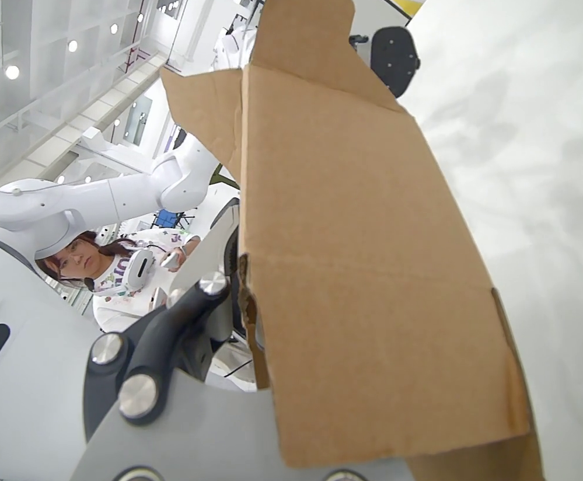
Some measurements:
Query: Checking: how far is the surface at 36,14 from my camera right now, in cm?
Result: About 292.8 cm.
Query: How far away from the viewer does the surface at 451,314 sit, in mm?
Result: I'd say 74 mm.
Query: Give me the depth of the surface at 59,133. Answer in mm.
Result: About 4127 mm.
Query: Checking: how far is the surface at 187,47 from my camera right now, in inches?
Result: That's 193.8 in.
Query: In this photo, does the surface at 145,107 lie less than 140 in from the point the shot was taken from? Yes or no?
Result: No
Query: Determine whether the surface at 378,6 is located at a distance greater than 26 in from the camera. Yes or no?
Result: Yes
